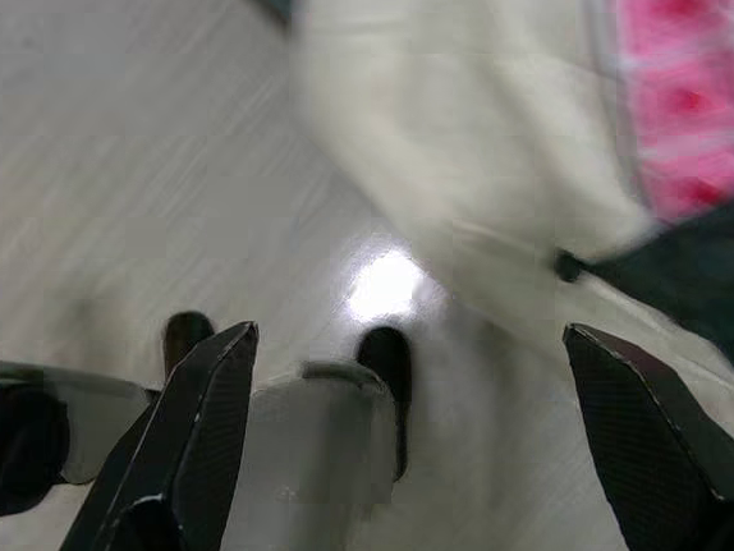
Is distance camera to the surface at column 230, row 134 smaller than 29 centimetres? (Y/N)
N.
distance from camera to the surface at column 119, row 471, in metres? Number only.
0.071
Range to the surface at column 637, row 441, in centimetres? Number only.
8.4
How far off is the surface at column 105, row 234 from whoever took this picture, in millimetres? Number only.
726
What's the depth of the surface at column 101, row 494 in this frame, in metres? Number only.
0.069
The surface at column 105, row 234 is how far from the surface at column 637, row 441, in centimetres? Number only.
76.6
